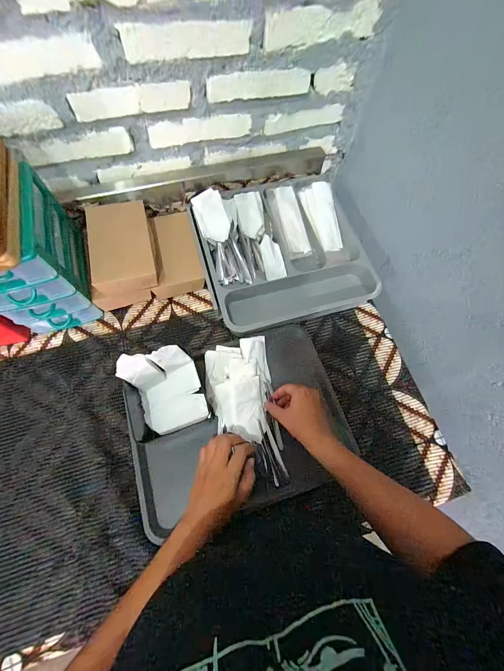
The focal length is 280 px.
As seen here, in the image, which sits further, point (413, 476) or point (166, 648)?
point (413, 476)

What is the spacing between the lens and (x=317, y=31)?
44.2 centimetres

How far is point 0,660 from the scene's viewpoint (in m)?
0.366

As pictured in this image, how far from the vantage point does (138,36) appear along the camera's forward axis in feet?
1.291

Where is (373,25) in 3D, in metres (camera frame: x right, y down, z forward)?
(0.201, -0.512, 0.456)

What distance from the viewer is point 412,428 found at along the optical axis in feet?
1.633

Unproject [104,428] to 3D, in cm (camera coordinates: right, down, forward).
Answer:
(-26.0, 16.3, 48.6)

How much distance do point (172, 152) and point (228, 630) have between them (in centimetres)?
75.5

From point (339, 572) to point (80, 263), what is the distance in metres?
0.658

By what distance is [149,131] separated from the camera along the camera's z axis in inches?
20.20

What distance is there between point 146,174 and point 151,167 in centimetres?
1.8

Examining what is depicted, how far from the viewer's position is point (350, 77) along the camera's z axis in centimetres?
51.9

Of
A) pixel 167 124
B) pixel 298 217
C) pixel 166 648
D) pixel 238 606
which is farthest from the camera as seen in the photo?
pixel 298 217

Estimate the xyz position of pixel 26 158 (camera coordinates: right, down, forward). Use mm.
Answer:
(-397, -313, 488)

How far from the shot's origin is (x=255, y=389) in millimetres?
466

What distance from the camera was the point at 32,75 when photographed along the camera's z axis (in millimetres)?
396

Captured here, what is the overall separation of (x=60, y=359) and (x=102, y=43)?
499 mm

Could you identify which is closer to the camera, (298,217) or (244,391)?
(244,391)

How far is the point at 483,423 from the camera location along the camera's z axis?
495 millimetres

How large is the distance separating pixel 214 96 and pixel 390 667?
707mm

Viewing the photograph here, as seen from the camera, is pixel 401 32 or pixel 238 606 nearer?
pixel 238 606

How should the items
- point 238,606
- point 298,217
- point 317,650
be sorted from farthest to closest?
point 298,217, point 238,606, point 317,650

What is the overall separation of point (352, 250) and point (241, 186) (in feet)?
0.947
